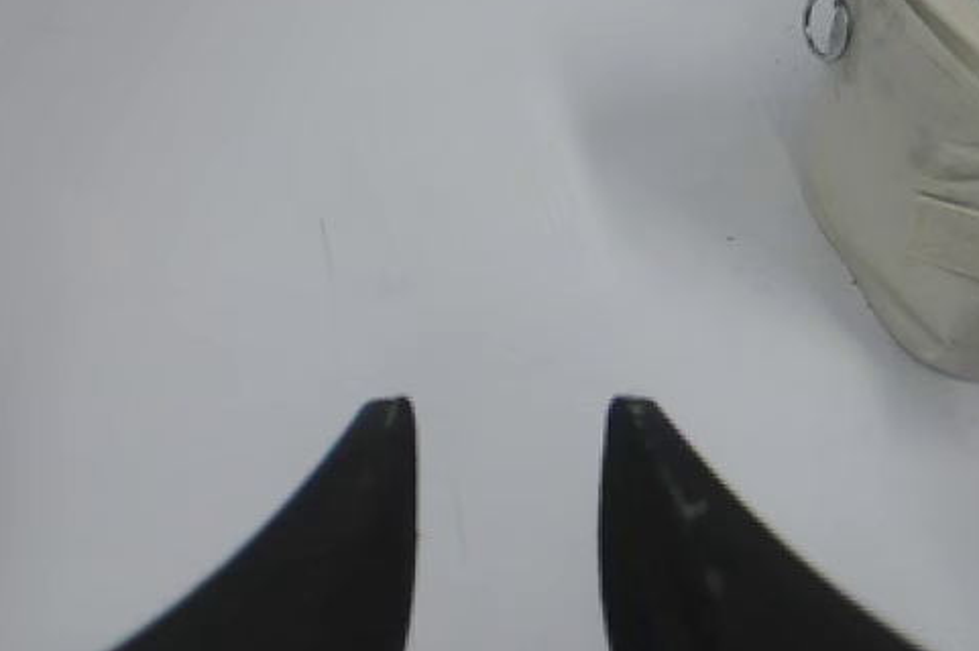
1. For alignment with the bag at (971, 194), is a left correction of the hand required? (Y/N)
N
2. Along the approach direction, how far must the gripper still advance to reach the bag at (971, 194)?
8.8 in
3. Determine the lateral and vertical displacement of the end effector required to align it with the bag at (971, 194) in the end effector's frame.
right by 6.4 in / down by 1.8 in
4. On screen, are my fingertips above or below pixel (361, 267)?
below
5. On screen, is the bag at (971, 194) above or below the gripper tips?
above
